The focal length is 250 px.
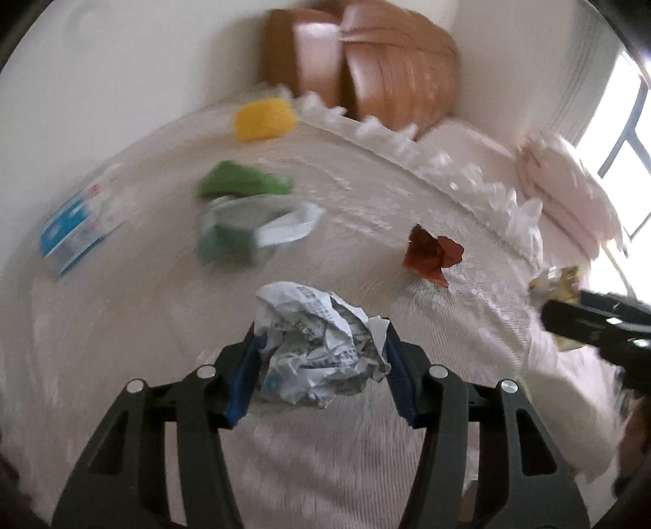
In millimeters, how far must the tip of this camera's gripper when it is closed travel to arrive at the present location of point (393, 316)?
71

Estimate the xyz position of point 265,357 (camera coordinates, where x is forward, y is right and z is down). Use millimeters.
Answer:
(94, -22, 37)

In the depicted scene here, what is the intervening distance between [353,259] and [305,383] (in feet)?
0.435

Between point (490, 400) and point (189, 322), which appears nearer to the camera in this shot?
point (490, 400)

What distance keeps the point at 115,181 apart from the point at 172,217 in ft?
0.497

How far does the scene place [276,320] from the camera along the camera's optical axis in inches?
3.46

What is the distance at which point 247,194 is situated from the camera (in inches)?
8.50

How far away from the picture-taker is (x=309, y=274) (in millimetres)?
192

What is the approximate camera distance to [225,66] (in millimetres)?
334

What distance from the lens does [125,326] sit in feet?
0.496

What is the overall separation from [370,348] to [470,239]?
0.199m

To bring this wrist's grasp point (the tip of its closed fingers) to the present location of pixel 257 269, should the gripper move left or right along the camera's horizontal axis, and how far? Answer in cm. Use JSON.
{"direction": "left", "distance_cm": 4.9}

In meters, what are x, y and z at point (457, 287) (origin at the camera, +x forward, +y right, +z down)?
(0.194, 0.118, 0.020)

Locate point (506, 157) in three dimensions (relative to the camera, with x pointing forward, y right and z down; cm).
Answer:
(107.4, 109.1, -63.3)

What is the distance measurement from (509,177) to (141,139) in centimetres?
143.5

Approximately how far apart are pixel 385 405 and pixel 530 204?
316 mm

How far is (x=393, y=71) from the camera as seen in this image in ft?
1.750

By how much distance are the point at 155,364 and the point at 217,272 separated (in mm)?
88

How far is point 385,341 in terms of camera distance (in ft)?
0.320

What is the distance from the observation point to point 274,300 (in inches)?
3.43

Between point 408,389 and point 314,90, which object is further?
point 314,90

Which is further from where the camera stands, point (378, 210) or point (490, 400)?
point (378, 210)

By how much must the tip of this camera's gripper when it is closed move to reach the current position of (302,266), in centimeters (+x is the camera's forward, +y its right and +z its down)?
(6.5, -1.5, -3.4)

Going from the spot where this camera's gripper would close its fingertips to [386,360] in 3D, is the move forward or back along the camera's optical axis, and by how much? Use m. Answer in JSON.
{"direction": "back", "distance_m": 0.040}

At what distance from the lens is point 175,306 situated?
0.167 m

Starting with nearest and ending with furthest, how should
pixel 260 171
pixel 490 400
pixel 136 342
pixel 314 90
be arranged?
pixel 490 400 → pixel 136 342 → pixel 260 171 → pixel 314 90

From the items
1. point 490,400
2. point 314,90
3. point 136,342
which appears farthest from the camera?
point 314,90
